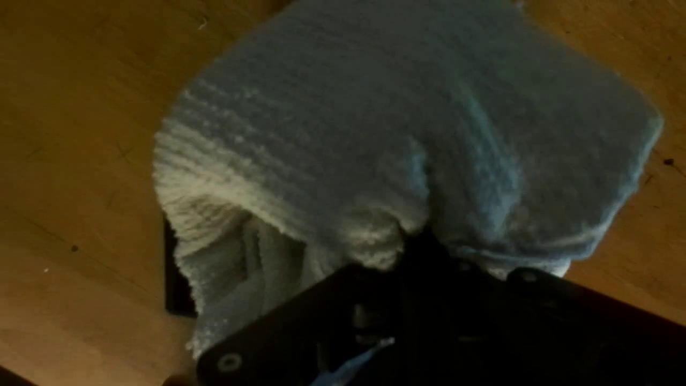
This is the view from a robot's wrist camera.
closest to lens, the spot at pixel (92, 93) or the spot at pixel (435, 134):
the spot at pixel (435, 134)
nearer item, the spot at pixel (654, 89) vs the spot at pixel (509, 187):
the spot at pixel (509, 187)
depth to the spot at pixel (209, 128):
0.13 m
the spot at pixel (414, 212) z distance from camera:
0.13 m
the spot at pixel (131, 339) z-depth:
0.33 m
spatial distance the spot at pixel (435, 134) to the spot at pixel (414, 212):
0.03 m
